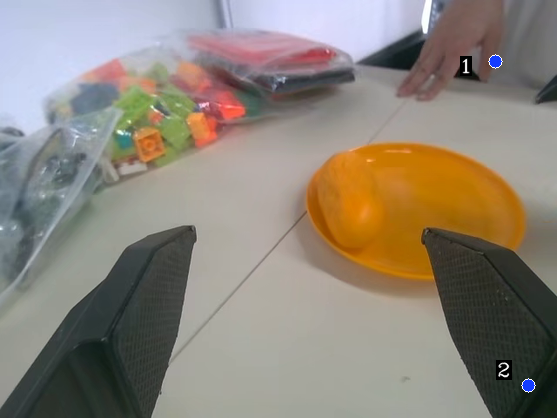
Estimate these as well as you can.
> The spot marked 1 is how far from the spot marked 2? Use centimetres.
61.7 centimeters
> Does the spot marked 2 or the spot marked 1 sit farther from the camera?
The spot marked 1
